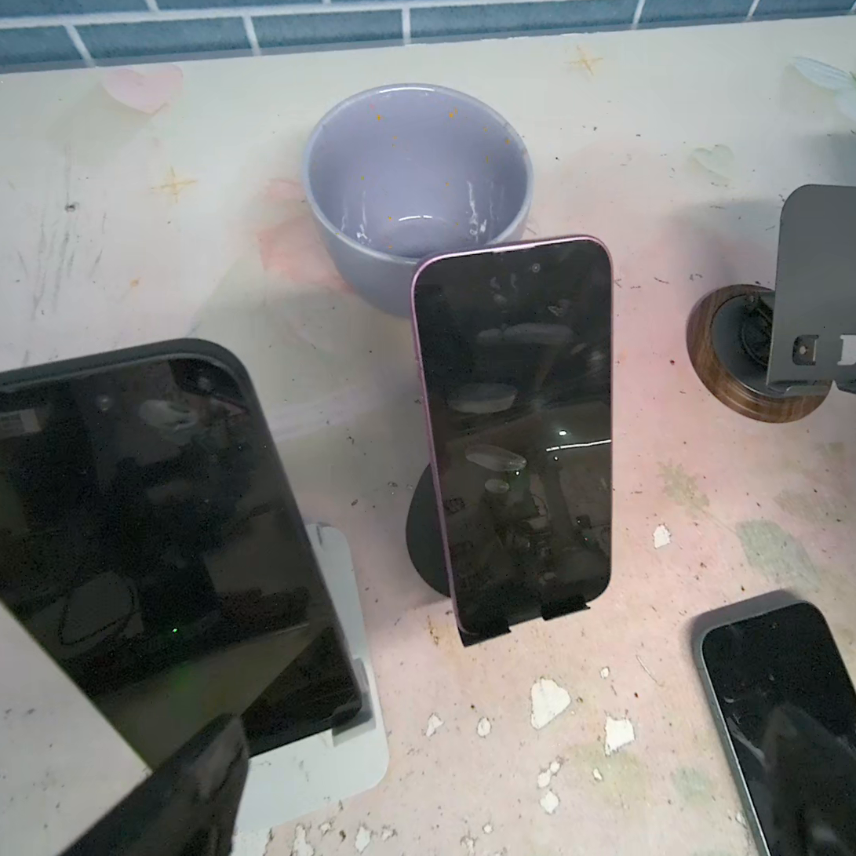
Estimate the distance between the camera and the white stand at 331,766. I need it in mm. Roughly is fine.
~228 millimetres.
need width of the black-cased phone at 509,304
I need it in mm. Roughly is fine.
~70 millimetres.
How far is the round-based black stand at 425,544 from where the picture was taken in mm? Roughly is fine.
~272 millimetres.
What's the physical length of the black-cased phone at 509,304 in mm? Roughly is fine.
~146 millimetres.
